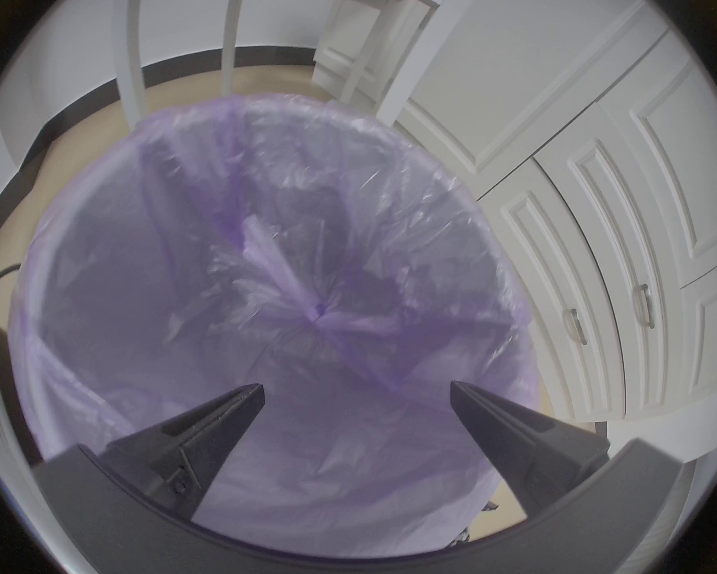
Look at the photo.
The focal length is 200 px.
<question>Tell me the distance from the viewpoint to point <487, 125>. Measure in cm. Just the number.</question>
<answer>31.4</answer>
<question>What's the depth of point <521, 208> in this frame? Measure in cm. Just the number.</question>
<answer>35.6</answer>
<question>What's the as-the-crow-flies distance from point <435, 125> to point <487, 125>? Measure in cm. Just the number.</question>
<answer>13.1</answer>
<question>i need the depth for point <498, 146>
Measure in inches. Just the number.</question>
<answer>12.7</answer>
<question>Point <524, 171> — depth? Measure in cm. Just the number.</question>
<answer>31.1</answer>
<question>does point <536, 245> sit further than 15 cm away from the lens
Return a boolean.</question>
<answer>true</answer>
